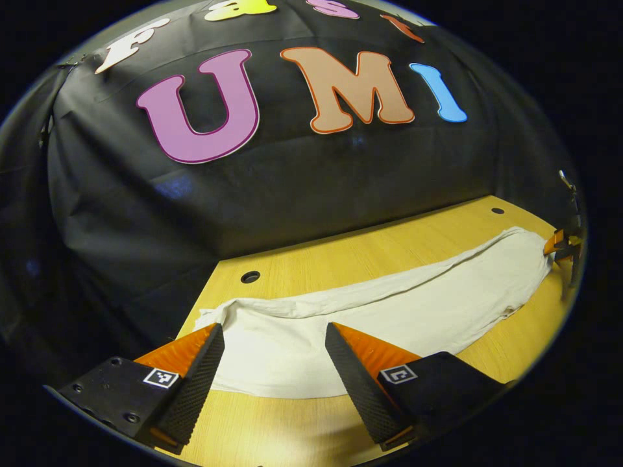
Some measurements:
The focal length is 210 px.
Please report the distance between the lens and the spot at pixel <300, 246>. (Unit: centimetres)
60.4
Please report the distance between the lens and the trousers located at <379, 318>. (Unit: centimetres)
28.9
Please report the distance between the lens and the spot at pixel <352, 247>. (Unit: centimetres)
54.3
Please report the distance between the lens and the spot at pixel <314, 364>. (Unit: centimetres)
22.6
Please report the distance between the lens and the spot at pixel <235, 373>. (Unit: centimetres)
21.7
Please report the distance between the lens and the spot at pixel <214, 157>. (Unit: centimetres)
40.7
